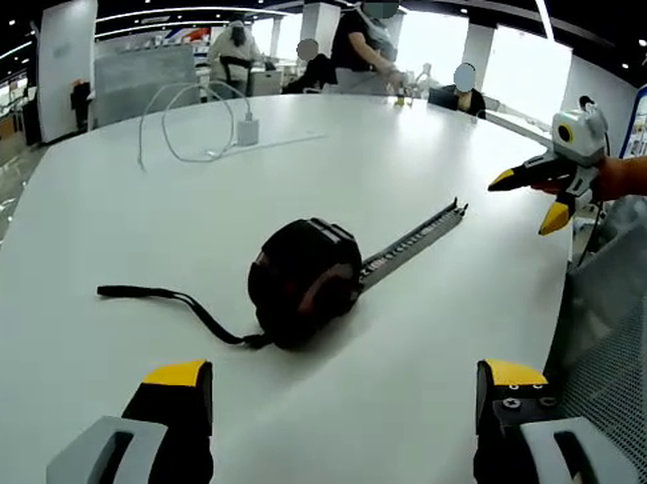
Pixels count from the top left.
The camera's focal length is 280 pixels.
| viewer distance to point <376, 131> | 782 mm. |
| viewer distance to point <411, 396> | 184 mm. |
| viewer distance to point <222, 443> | 145 mm. |
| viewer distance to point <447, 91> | 1770 mm. |
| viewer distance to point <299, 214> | 367 mm. |
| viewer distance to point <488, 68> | 3808 mm. |
